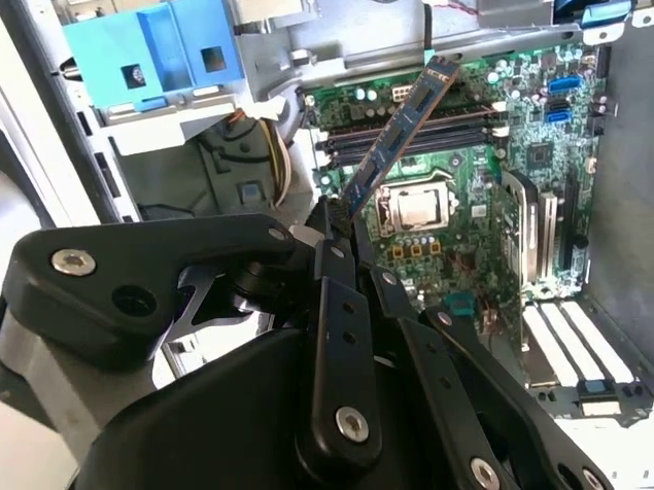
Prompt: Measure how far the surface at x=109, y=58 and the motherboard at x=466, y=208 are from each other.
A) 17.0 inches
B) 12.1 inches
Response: B

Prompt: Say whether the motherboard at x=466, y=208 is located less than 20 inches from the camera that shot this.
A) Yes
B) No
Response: A

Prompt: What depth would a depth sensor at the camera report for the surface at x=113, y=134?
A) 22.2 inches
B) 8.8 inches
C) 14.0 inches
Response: B

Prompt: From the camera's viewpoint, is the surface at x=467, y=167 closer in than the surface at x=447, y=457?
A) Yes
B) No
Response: B

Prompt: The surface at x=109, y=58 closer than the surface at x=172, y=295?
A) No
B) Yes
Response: A

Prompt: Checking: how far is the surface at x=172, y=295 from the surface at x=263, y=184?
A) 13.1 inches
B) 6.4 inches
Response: A

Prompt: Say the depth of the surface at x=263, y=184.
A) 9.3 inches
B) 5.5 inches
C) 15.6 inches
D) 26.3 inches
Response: C

